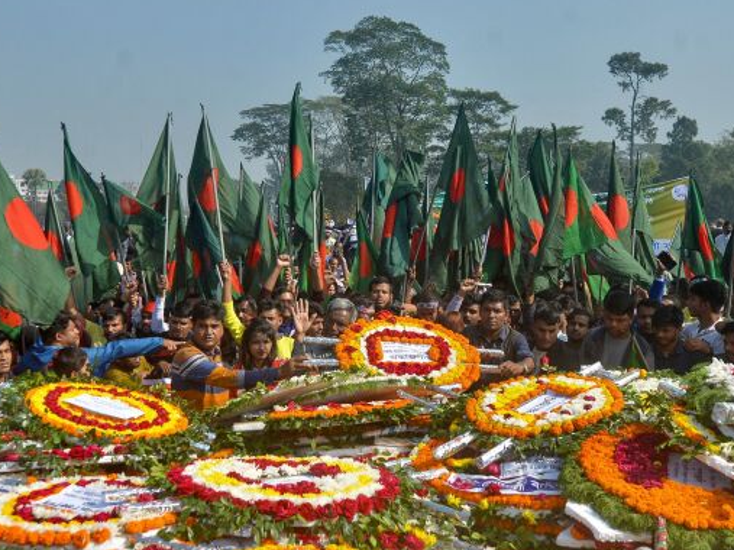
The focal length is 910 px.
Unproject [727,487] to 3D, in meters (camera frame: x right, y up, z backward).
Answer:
(1.72, -1.01, -4.40)

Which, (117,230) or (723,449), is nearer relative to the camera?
(723,449)

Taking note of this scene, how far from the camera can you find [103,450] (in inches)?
179

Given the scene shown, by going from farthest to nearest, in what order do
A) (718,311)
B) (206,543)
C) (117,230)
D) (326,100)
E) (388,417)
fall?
1. (326,100)
2. (117,230)
3. (718,311)
4. (388,417)
5. (206,543)

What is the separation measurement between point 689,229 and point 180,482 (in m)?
9.23

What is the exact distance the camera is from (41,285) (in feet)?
24.2

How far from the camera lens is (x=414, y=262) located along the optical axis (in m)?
11.8

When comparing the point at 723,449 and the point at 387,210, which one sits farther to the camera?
the point at 387,210

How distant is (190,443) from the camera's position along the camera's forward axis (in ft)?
15.8

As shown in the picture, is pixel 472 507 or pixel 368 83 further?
pixel 368 83

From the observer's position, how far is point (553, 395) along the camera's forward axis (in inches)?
212

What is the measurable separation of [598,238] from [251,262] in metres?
4.20

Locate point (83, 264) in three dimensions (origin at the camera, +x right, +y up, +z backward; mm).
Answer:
(-3215, 126, -10301)

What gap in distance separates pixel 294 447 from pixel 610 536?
188 cm

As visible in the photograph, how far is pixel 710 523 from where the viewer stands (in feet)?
13.2

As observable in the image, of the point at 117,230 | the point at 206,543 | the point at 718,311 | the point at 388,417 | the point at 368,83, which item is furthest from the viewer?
the point at 368,83

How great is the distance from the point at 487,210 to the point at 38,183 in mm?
70867

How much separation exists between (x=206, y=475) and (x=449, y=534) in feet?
3.63

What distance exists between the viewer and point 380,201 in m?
13.8

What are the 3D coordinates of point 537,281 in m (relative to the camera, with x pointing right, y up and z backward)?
(2.02, -0.07, -10.83)

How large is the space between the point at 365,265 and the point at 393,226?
2.60 ft

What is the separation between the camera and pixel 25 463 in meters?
4.33

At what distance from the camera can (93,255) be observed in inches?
407
